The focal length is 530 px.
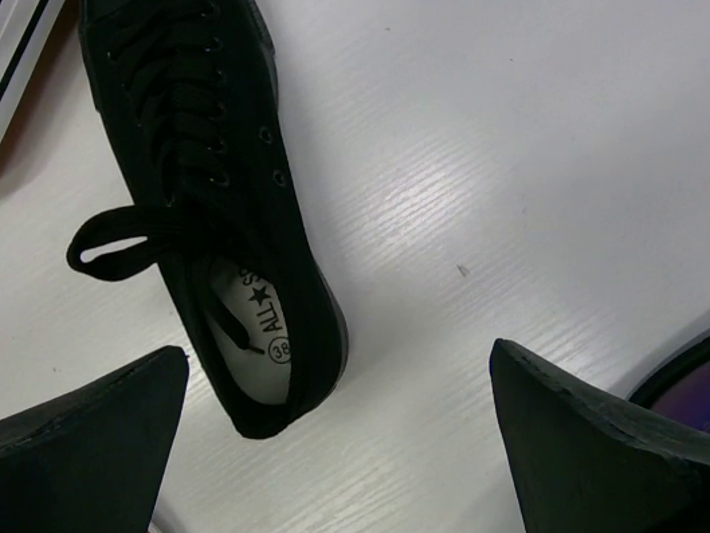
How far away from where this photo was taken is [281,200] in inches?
9.11

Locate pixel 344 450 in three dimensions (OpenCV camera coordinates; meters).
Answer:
(-0.006, 0.094, 0.268)

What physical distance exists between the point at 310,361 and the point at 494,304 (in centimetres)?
10.2

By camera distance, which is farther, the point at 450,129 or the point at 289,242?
the point at 450,129

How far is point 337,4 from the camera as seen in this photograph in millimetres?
275

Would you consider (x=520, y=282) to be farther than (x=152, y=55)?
Yes

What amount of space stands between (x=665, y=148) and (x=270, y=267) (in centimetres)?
20.1

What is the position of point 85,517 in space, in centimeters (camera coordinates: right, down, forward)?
(-4.8, 4.5, 9.2)

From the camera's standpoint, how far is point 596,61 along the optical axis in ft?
0.869

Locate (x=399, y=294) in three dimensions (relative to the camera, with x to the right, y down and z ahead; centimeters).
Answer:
(2.2, 1.4, 26.8)

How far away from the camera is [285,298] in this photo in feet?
0.711

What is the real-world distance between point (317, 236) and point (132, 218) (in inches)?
3.73

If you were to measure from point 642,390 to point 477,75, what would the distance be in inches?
6.91

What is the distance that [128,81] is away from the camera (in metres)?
0.236

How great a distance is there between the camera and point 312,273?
228 mm

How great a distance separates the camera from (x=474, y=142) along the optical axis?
268 mm

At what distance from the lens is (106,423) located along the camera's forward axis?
0.101m

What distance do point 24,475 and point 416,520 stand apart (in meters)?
0.227

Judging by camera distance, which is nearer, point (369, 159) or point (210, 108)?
point (210, 108)

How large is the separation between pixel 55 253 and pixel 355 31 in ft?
0.640

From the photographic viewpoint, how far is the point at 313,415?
26.9 centimetres
